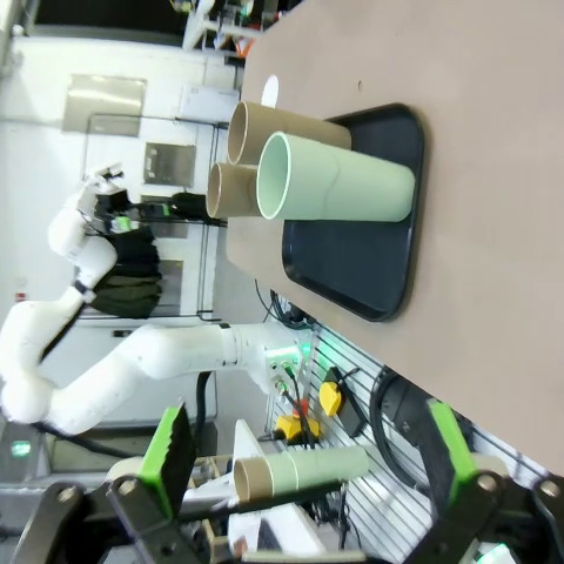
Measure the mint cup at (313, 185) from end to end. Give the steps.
Real size: about 17.2 cm
Edges: (257, 171), (410, 210)
Apparent size = sqrt((410 - 257)^2 + (210 - 171)^2) = 158 px
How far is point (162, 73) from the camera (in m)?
3.784
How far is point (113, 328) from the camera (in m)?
4.196
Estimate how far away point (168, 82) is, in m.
3.826
